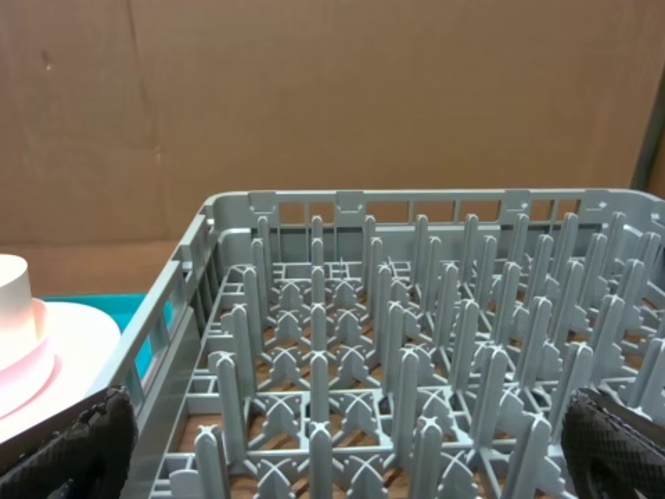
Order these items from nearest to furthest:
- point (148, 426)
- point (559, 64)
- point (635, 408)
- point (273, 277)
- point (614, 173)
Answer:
1. point (148, 426)
2. point (635, 408)
3. point (273, 277)
4. point (559, 64)
5. point (614, 173)

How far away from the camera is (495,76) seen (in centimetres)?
54.2

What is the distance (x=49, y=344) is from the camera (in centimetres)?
35.1

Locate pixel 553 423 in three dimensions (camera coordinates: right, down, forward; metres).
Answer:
(0.141, 0.111, 0.282)

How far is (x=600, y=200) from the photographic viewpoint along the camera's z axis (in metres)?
0.466

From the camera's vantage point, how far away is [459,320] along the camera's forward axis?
311 millimetres

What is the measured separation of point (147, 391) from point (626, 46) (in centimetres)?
63.9

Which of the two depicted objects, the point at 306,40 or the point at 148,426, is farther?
the point at 306,40

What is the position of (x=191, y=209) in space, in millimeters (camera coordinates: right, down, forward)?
(-182, -51, 589)

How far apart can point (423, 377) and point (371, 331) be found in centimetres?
8.1

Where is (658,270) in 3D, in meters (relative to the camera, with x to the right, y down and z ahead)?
(0.315, 0.021, 0.420)

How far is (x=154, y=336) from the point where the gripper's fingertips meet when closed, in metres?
0.232

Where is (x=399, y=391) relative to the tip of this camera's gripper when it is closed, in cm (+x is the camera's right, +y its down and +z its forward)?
(3.7, 4.9, 16.9)

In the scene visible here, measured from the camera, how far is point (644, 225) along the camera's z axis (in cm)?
44.3

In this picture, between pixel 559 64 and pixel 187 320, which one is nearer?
pixel 187 320

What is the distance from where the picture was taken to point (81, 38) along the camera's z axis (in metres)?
0.494

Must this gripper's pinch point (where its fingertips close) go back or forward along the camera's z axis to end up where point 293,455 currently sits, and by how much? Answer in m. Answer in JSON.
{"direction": "forward", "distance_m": 0.173}

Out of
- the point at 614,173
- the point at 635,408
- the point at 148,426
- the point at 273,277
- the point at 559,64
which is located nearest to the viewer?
the point at 148,426

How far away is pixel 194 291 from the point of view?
0.375 metres

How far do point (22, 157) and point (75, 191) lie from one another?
0.068 meters

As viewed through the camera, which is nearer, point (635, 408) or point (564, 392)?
point (564, 392)

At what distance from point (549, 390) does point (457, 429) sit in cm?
9.3

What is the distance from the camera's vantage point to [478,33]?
0.520 meters

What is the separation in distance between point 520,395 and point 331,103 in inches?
15.05

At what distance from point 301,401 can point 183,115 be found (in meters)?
0.377

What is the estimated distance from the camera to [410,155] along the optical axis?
0.577m

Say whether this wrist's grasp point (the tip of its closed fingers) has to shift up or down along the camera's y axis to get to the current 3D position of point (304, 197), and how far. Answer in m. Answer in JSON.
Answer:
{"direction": "up", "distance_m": 0.089}
